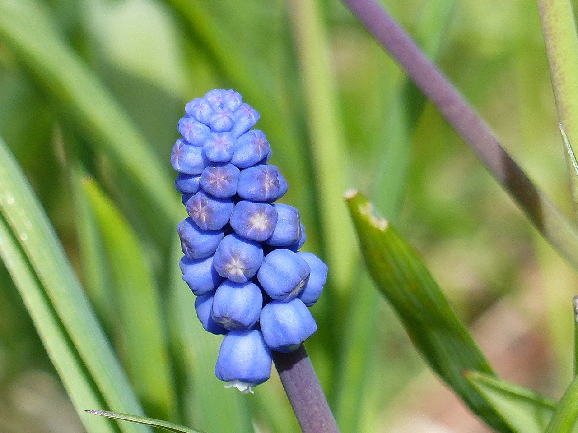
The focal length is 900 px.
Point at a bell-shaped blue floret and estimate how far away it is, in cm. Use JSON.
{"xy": [244, 360], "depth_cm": 7.0}
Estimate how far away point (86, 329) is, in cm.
8.0
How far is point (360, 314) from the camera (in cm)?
10.5
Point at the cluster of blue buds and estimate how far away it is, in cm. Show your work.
Pixel: (242, 239)
Edge pixels: (210, 92), (268, 378)
Apparent size = √((268 − 210)² + (378 − 92)²) = 292 px
Real size ≈ 2.3 cm
Depth = focal length × real size / apparent size = 900 × 2.3 / 292 = 7.1 cm
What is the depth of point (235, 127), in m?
0.07
